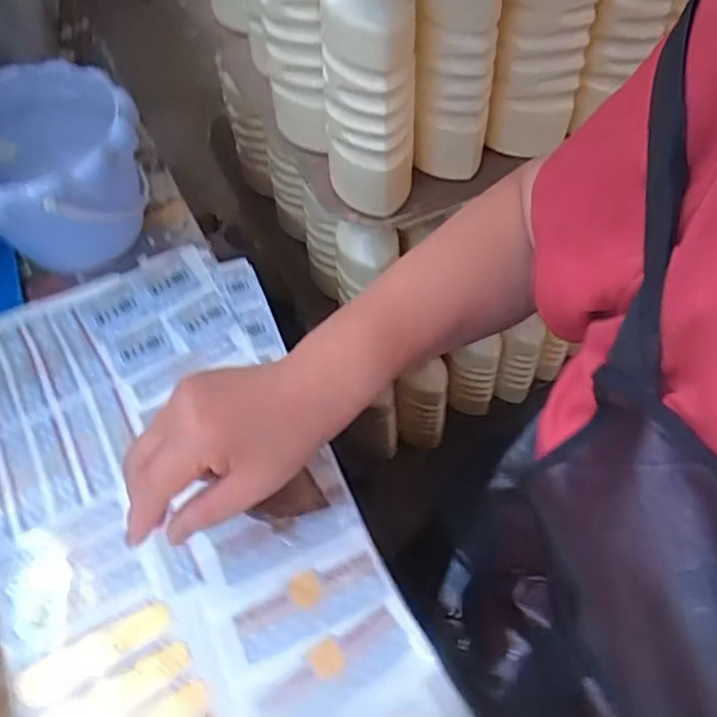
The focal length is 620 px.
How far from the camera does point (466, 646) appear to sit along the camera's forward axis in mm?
431

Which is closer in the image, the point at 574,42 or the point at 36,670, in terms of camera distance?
the point at 36,670

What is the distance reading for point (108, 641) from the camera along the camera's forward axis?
0.388 metres

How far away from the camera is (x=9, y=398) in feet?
1.616

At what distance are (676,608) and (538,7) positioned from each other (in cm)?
45.5

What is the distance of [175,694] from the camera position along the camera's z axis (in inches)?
14.43

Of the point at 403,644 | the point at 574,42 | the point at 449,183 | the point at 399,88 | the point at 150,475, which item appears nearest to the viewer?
the point at 150,475

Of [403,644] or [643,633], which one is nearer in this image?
[643,633]

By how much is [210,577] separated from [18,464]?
0.174 meters

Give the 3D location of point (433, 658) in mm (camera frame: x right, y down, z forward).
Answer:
(46, 184, 369)

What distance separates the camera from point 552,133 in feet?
1.955

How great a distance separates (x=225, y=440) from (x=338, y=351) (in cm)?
9.3

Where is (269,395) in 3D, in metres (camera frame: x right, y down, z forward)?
(-0.050, 0.022, 0.353)

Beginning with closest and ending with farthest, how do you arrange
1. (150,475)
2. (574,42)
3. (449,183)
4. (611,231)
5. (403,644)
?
(611,231), (150,475), (403,644), (574,42), (449,183)

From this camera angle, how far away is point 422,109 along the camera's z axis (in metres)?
0.554

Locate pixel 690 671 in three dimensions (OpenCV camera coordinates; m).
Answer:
(0.134, 0.127, 0.240)

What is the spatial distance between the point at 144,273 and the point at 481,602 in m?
0.385

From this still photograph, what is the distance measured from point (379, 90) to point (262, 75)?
28.7 cm

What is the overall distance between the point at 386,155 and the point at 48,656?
1.421ft

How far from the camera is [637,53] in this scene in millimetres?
547

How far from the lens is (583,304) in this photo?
29.7 cm

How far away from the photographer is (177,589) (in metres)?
0.405
